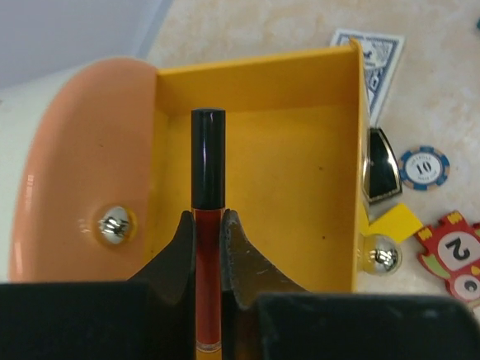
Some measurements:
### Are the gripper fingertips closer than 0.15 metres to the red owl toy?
No

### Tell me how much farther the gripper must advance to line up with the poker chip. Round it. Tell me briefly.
0.13 metres more.

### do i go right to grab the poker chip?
Yes

